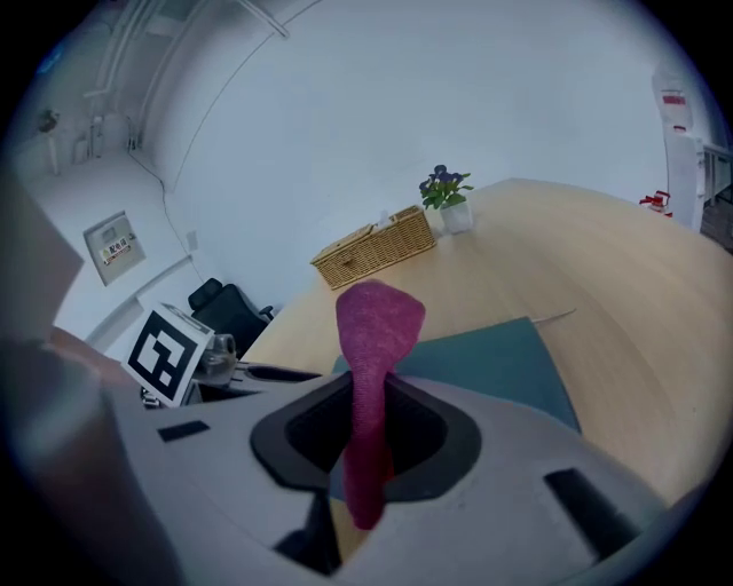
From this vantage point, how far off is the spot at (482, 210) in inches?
16.6
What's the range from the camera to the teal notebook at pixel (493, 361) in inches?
4.7
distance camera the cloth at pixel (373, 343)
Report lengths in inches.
4.1
